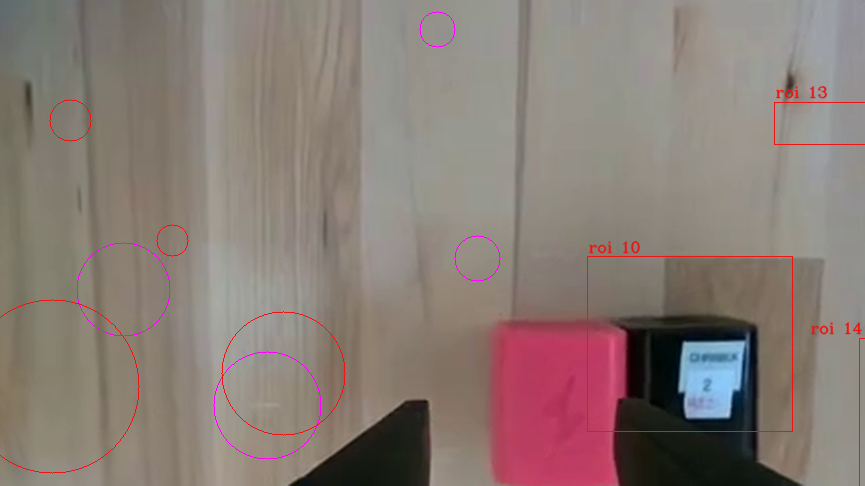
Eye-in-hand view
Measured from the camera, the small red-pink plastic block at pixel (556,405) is 150 mm away.
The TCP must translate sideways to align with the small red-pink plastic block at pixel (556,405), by 10 mm right.
